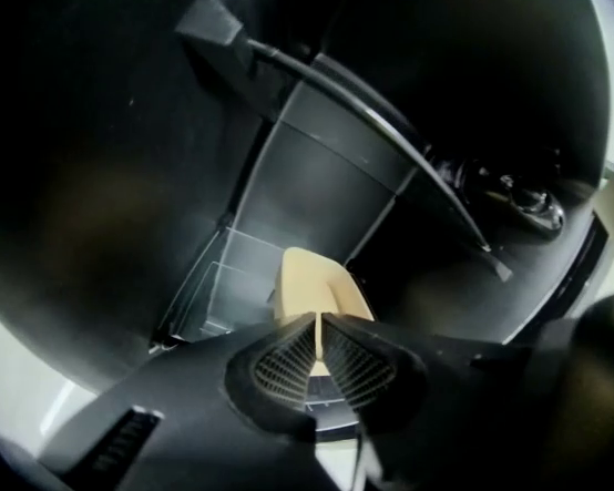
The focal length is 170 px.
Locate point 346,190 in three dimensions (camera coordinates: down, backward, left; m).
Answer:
(-0.107, -0.307, -0.076)

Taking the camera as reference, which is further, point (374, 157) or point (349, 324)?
point (374, 157)

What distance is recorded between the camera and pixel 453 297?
0.594ft

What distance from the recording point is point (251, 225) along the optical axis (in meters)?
0.327

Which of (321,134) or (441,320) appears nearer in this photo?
(441,320)

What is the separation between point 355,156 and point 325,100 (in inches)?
4.38

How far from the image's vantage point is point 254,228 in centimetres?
33.1

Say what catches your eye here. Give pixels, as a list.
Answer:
- cream container (316, 284)

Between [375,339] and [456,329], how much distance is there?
0.673ft

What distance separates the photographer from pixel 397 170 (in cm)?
28.9

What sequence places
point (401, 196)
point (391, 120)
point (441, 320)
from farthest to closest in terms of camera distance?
point (401, 196) → point (391, 120) → point (441, 320)

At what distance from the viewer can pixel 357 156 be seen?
272 millimetres

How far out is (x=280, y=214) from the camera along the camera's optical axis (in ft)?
1.055

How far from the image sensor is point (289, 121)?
0.755 ft

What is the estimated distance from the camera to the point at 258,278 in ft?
1.334

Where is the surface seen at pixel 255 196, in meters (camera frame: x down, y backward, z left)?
(-0.090, -0.295, 0.096)

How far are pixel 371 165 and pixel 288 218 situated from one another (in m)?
0.193

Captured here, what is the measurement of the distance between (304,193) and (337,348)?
0.883 feet
